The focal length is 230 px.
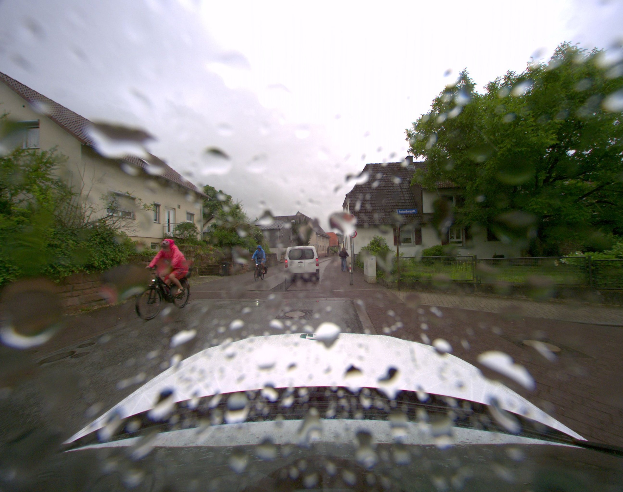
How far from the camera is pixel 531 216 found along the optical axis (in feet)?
45.7

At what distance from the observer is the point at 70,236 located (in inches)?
227

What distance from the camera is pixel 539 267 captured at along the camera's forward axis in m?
13.1

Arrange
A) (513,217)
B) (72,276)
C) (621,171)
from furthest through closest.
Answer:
(513,217) > (621,171) > (72,276)

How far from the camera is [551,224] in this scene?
13.8 meters

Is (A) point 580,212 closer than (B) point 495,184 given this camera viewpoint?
Yes

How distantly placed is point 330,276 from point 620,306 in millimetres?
9801

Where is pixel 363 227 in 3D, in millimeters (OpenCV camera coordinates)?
(3599, -1298, 17629)

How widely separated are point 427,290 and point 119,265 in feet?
31.5

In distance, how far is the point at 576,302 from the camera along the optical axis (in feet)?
20.4

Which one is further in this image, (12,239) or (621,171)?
(621,171)

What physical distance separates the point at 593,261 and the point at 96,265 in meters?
13.7

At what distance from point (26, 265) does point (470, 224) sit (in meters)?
18.6

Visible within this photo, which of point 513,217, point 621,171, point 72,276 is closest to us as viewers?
point 72,276

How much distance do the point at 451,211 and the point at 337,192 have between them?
32.8 ft

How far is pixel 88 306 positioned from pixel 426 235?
18.2 m

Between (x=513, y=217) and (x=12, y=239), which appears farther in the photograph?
(x=513, y=217)

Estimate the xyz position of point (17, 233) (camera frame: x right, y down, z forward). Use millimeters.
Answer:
(-6125, -226, 4787)

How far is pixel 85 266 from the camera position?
242 inches

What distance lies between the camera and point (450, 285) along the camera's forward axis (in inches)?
300

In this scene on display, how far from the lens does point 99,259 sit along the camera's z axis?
627cm

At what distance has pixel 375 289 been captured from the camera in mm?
7837

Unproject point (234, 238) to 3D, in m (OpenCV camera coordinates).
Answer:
(-7.25, -0.57, 20.69)
